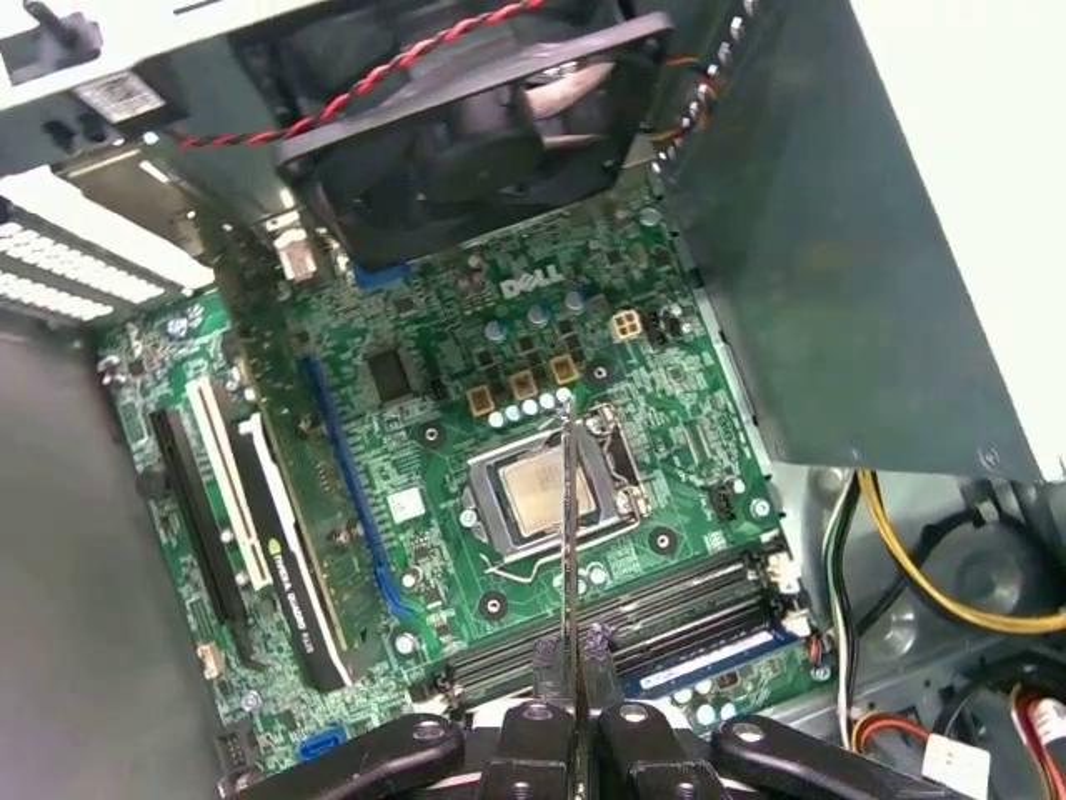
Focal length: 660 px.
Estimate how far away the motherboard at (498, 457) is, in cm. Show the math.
Physical size: about 24.3 cm
Edges: (167, 560), (728, 387)
Apparent size = sqrt((728 - 167)^2 + (560 - 387)^2) = 587 px
Distance = focal length * physical size / apparent size = 660 * 24.3 / 587 = 27.3 cm
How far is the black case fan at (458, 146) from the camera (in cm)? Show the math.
Physical size: about 9.2 cm
Edges: (305, 202), (657, 76)
Apparent size = sqrt((657 - 305)^2 + (202 - 76)^2) = 374 px
Distance = focal length * physical size / apparent size = 660 * 9.2 / 374 = 16.2 cm
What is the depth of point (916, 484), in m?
0.289
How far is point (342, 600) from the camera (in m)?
0.209
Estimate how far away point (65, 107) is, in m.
0.145
